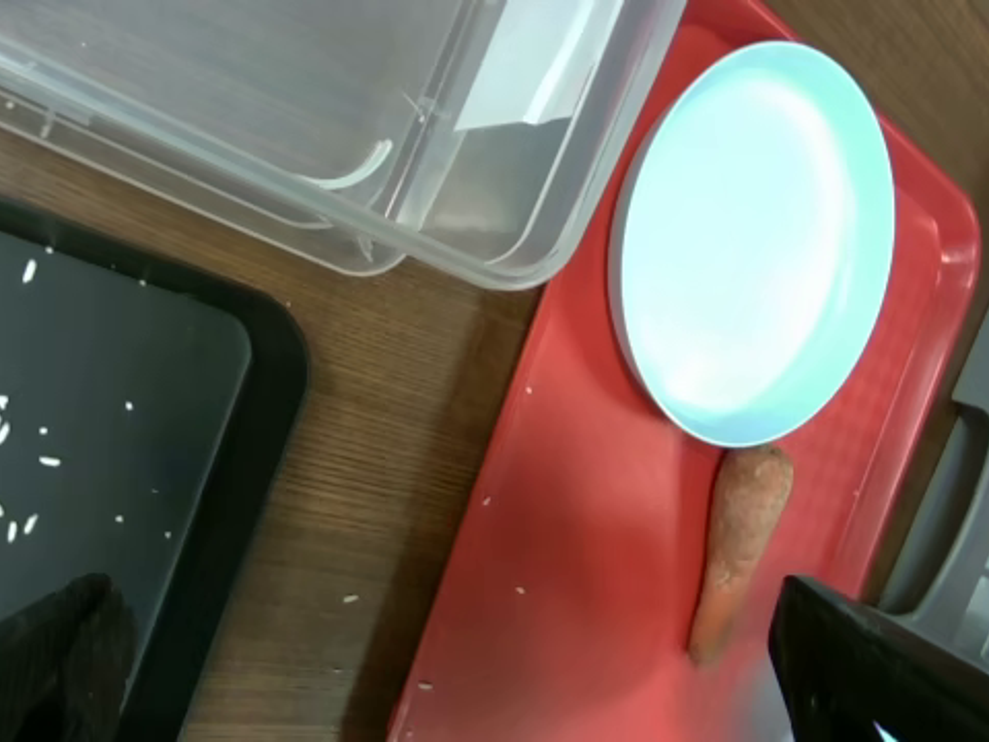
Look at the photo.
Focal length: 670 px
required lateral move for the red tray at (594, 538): right
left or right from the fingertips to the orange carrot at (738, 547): right
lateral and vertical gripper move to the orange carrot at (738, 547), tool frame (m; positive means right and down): (0.145, 0.155)
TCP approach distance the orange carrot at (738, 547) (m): 0.193
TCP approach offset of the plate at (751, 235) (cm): 25.3
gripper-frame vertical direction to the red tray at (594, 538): down
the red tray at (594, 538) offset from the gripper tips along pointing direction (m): 0.181
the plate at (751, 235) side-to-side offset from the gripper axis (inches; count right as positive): 5.8
